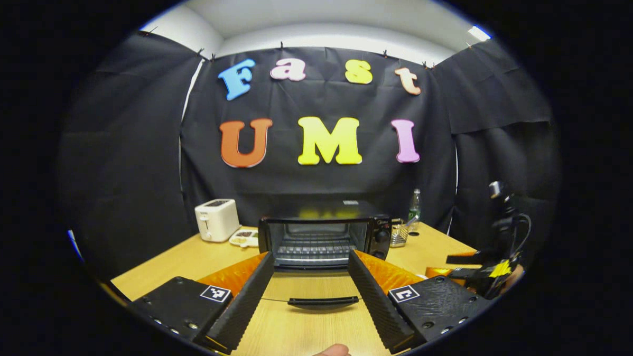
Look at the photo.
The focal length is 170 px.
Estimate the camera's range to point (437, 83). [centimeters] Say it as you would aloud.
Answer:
eighty-two centimetres
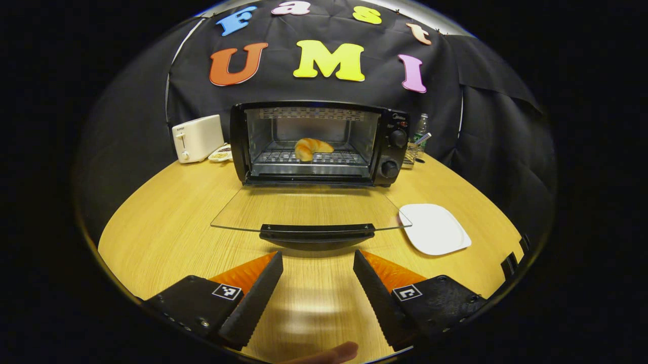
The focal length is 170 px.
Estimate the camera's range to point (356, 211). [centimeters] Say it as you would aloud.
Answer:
twenty-seven centimetres
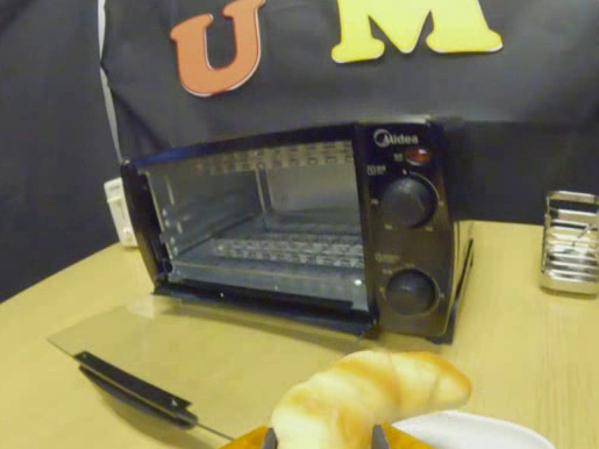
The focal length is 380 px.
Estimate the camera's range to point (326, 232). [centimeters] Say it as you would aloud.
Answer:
forty-nine centimetres
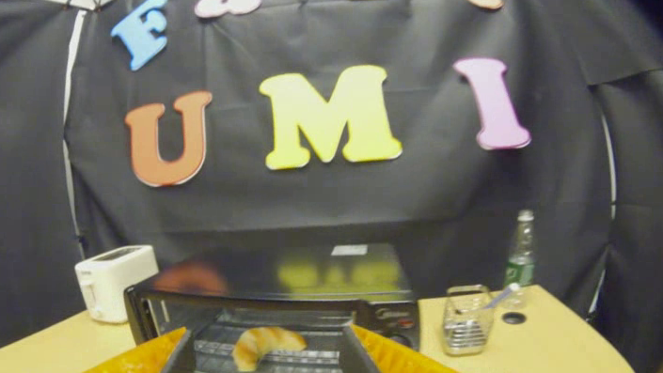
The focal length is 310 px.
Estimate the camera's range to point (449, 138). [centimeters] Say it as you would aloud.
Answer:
seventy-seven centimetres
